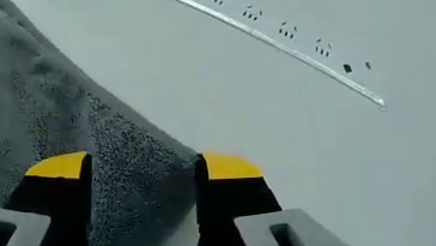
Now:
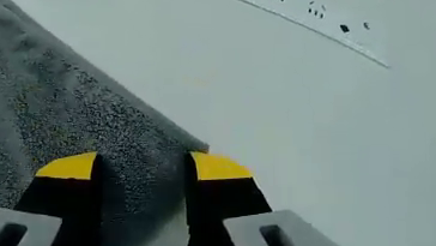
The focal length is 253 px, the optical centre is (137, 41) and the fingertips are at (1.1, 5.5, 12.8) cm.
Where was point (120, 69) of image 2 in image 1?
[131, 94]
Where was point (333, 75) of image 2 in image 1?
[332, 114]
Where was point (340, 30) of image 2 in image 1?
[343, 70]
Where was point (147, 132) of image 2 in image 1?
[157, 157]
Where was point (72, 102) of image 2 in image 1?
[85, 127]
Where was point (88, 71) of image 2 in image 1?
[100, 97]
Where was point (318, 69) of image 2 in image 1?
[318, 108]
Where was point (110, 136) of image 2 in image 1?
[120, 161]
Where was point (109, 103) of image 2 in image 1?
[120, 131]
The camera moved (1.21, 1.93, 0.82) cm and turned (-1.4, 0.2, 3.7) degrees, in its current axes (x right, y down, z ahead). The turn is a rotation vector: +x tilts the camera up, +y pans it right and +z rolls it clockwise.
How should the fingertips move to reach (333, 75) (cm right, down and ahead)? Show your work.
Same point in image 1: (332, 114)
Lens distortion: too large to triangulate
Depth ≈ 14.6 cm
Right of the camera ≈ 14.6 cm
Down from the camera ≈ 2.5 cm
From the fingertips = (right, down, depth) − fingertips = (14.6, 2.5, 14.6) − (1.1, 5.5, 12.8) = (13.5, -3.0, 1.8) cm
Between the fingers? no
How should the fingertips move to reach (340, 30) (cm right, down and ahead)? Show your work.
Same point in image 1: (343, 70)
Lens distortion: too large to triangulate
Depth ≈ 17.4 cm
Right of the camera ≈ 18.3 cm
Down from the camera ≈ -1.0 cm
From the fingertips = (right, down, depth) − fingertips = (18.3, -1.0, 17.4) − (1.1, 5.5, 12.8) = (17.2, -6.5, 4.6) cm
Between the fingers? no
